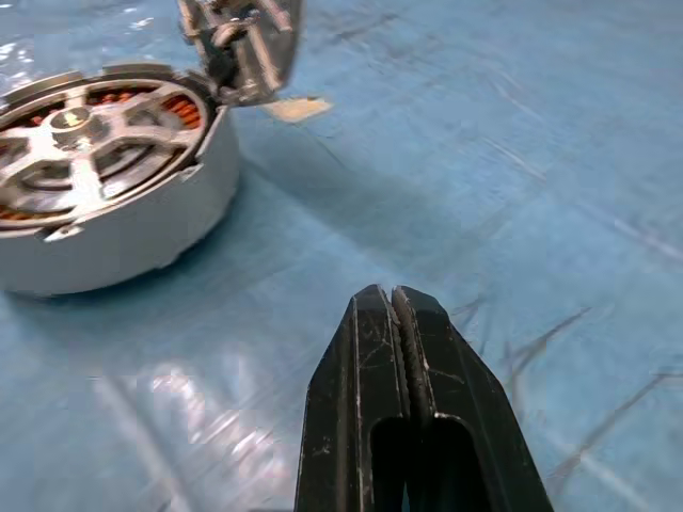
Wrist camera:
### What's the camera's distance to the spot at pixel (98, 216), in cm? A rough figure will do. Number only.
11

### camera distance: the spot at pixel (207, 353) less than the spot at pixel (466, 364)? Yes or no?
No

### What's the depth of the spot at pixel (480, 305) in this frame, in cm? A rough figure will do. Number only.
12

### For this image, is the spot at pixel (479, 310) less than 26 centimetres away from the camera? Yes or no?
Yes

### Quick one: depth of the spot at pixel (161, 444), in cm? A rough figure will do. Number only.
11

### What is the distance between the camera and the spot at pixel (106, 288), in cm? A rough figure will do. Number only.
14

